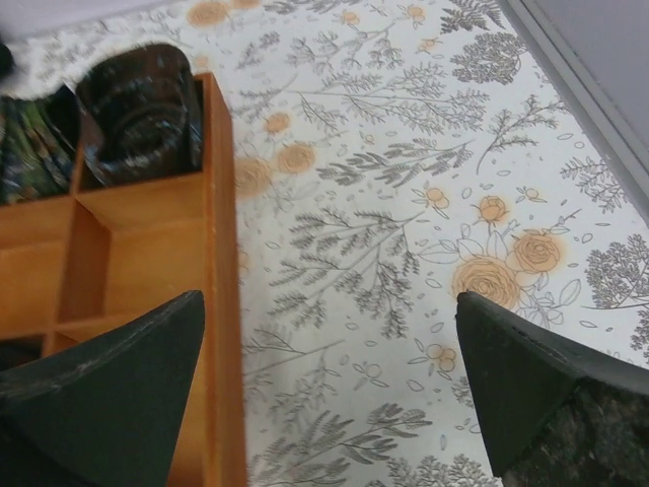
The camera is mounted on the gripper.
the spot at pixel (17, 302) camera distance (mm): 291
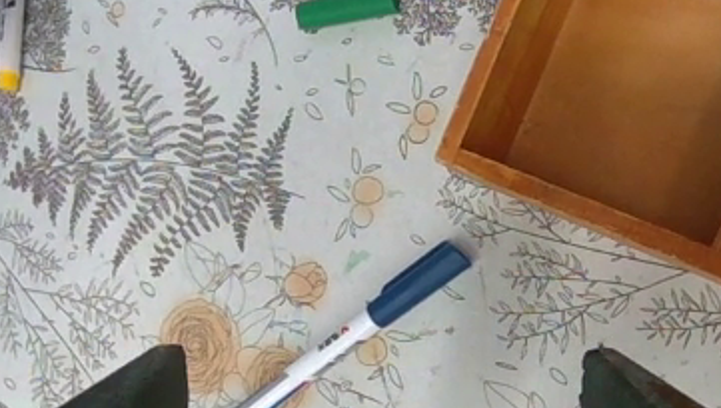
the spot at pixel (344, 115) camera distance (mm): 345
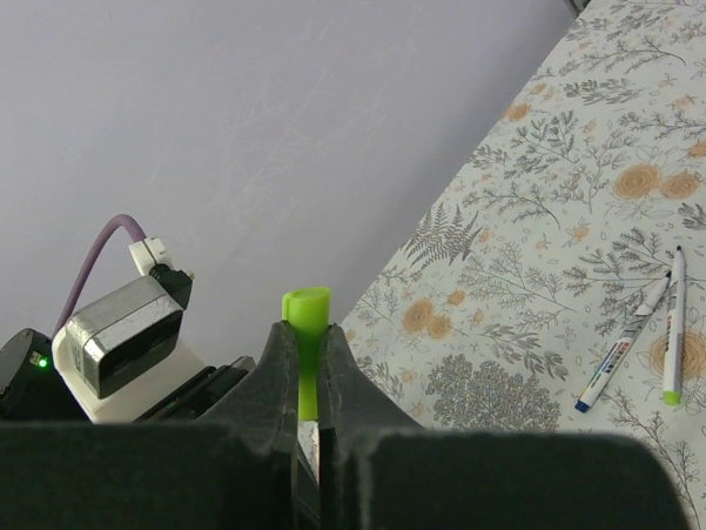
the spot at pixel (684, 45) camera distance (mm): 550
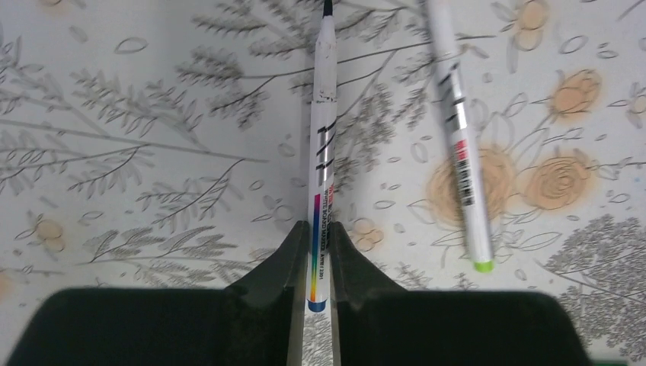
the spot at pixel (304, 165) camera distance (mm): 141
